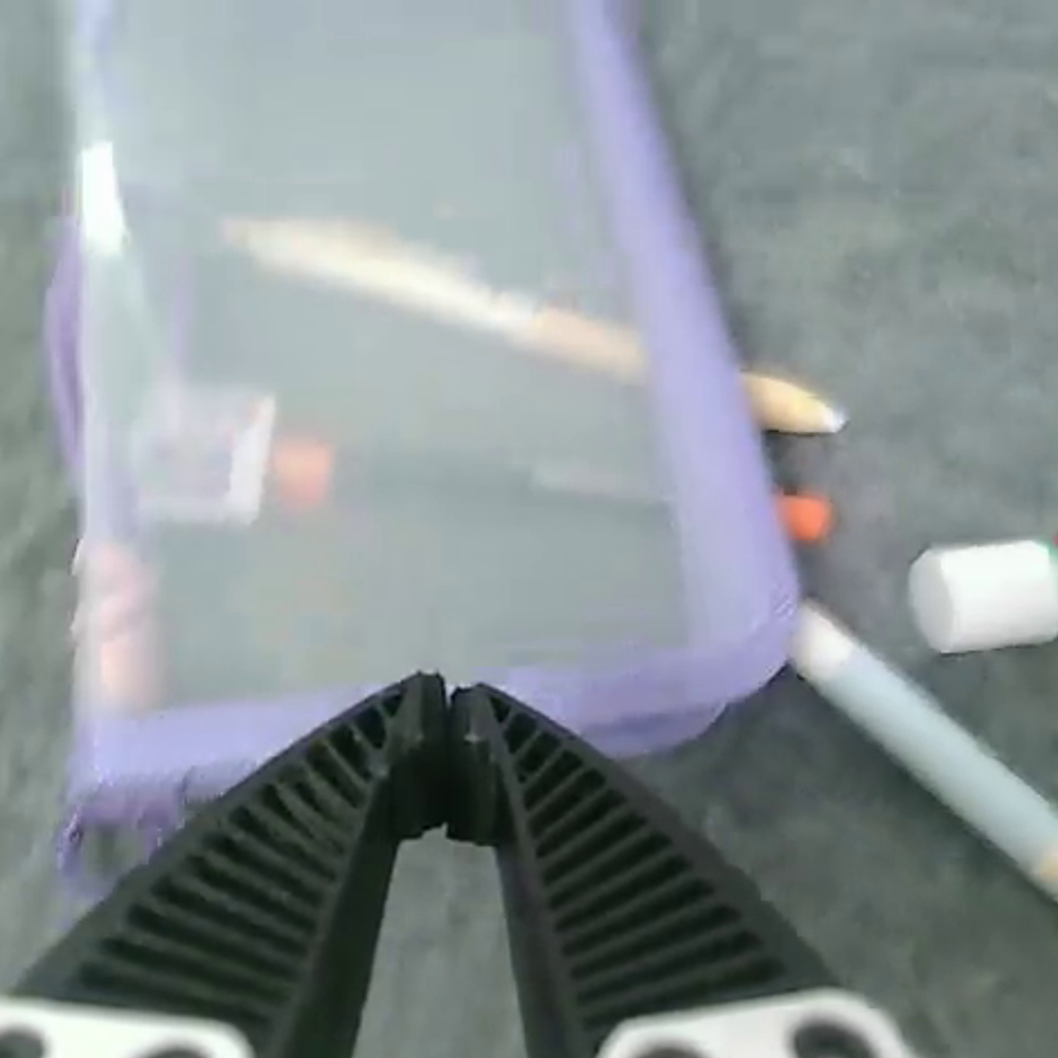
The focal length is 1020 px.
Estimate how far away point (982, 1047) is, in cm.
17.5
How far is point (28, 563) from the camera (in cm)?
21.5
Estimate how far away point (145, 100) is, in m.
0.255
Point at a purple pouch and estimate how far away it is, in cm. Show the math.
Location: (386, 291)
Opposite edges: (62, 432), (746, 407)
Size in pixels = sqrt((746 - 62)**2 + (432 - 407)**2) = 684 px
Physical size ~ 14.8 cm
Distance from the camera = focal length * physical size / size in pixels = 1020 * 14.8 / 684 = 22.1 cm
